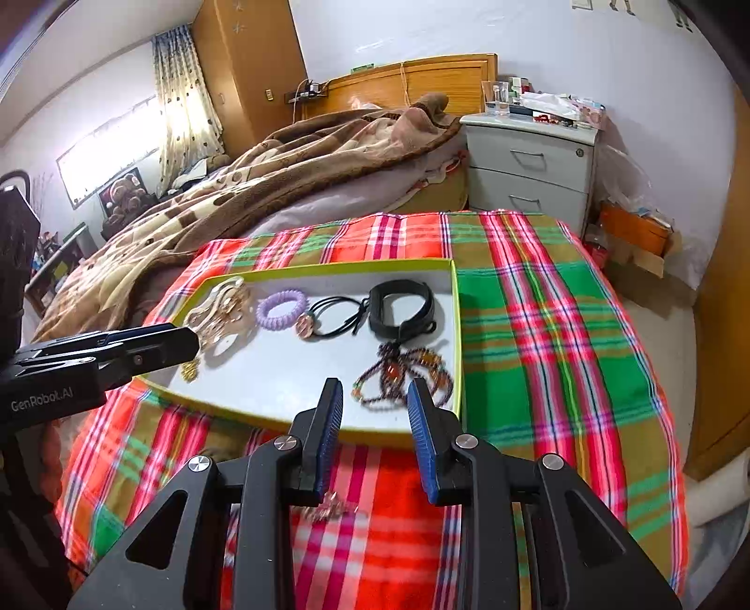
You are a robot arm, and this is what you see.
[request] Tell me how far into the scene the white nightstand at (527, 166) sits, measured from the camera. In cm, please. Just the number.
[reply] 64.1
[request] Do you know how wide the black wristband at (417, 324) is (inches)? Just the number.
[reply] 2.0
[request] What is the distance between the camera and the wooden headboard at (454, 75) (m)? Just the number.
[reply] 0.876
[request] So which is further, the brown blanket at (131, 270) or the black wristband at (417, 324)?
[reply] brown blanket
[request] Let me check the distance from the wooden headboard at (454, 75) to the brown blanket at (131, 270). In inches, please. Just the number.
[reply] 54.7
